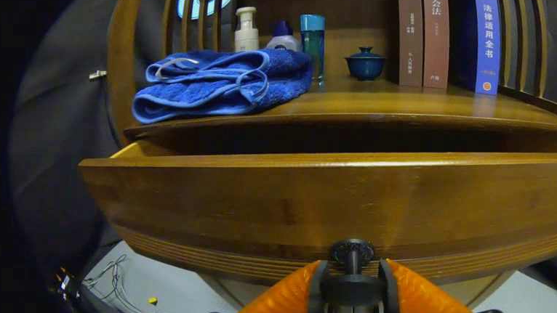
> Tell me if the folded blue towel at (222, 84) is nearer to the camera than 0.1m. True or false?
False.
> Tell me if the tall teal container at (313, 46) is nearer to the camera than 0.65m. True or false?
True.
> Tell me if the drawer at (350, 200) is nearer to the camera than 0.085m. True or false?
False.
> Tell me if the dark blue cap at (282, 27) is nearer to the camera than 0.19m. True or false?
False.
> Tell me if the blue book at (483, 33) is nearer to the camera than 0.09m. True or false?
False.
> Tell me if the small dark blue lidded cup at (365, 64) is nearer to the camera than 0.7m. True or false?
True.
